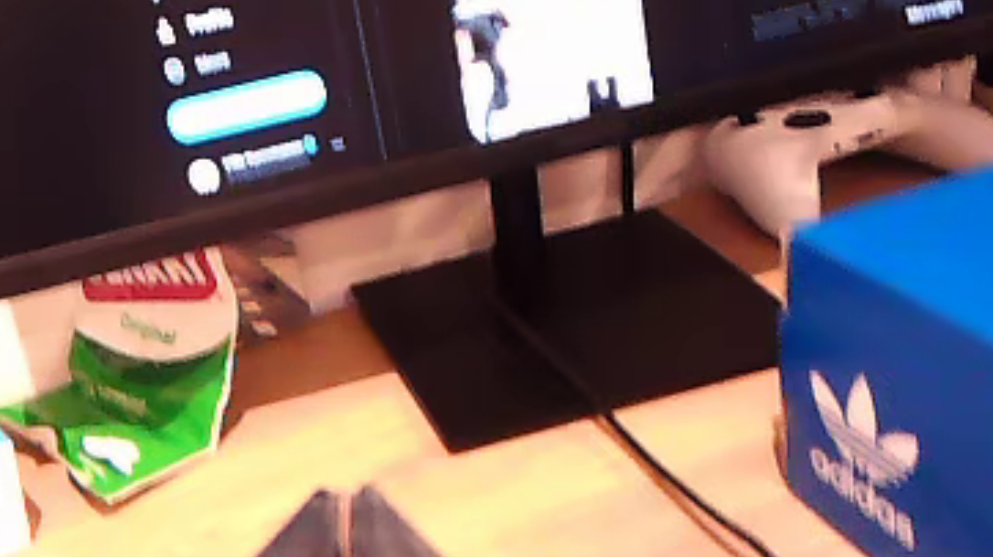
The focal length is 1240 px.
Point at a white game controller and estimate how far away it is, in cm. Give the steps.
Pixel: (761, 157)
Edges: (725, 191), (968, 105)
Span in the image = √((968 - 725)² + (191 - 105)²) = 258 px
Real span ≈ 14.8 cm
Depth = focal length · real span / span in the image = 1240 · 14.8 / 258 = 71.1 cm
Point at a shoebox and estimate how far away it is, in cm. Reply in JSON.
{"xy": [975, 314], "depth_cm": 36.5}
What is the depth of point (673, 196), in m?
0.74
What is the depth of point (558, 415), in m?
0.55
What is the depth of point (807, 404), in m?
0.45
